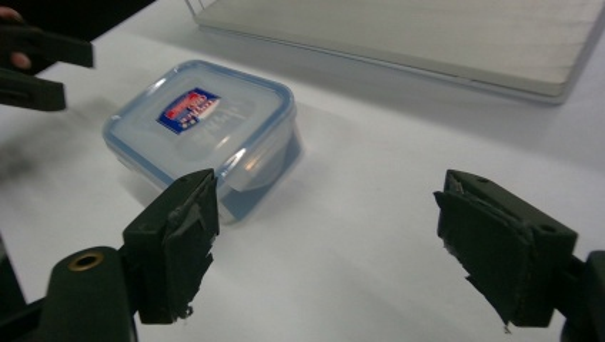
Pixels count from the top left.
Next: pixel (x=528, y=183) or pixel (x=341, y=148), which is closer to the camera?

Going with pixel (x=528, y=183).

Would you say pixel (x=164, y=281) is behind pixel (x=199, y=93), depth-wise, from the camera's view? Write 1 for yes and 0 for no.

0

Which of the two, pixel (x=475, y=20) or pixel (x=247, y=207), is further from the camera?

Pixel (x=475, y=20) lies farther out.

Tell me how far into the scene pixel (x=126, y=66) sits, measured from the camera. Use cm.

Maybe 38 centimetres.

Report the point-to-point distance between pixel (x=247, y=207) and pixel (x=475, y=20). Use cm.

Around 22 centimetres.

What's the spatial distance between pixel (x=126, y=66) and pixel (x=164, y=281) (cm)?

Just about 40 centimetres.

